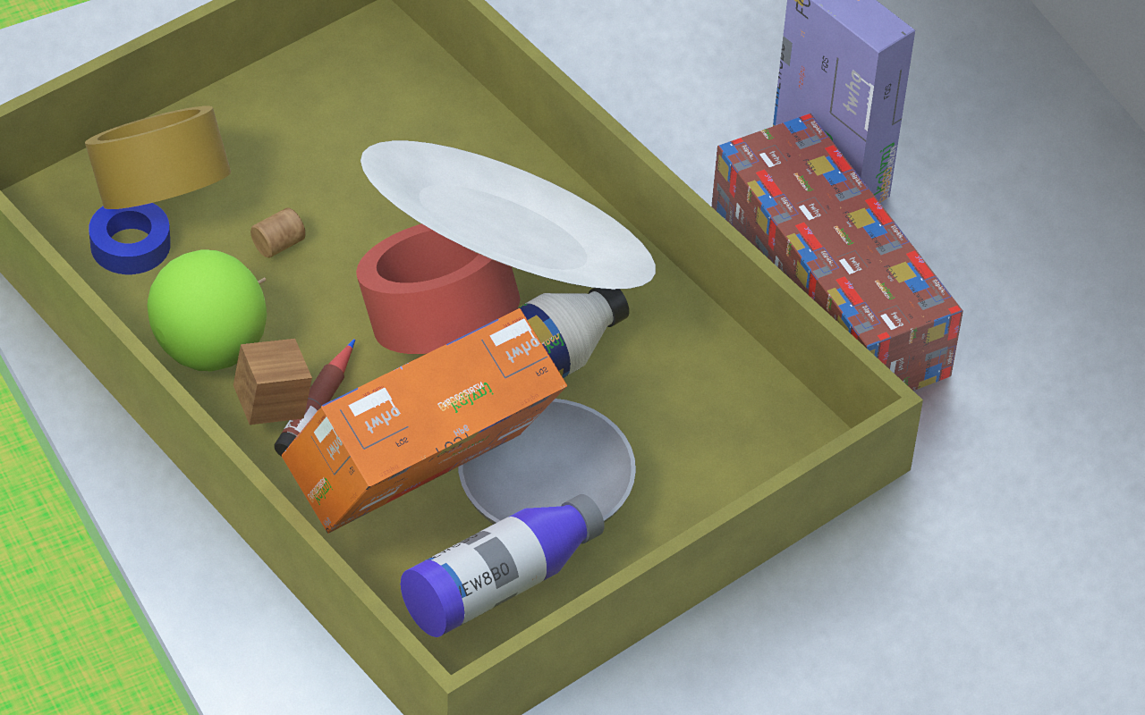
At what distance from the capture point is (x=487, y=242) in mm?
2380

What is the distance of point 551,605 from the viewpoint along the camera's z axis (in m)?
2.327

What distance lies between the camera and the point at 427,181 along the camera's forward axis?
244.5cm

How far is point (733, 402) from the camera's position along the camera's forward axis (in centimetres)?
244.7

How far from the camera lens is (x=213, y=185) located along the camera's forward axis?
256.4 centimetres

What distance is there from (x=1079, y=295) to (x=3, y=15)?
1.598 m

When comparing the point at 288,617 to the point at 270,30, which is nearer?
the point at 288,617

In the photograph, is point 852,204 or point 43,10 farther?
point 43,10

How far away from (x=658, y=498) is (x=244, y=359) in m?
0.296

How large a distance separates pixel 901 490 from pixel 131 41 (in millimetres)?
649

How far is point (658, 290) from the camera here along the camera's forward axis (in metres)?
2.513

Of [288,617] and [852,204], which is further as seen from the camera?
[852,204]

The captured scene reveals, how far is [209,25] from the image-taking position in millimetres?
2587

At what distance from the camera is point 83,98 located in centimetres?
254.7

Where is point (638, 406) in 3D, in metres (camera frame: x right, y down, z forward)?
(0.046, 0.034, 2.442)

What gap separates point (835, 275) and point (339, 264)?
0.359 metres

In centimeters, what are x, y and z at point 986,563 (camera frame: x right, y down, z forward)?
(27.8, 13.9, 236.7)

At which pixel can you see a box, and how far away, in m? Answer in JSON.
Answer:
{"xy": [848, 79], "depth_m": 2.487}
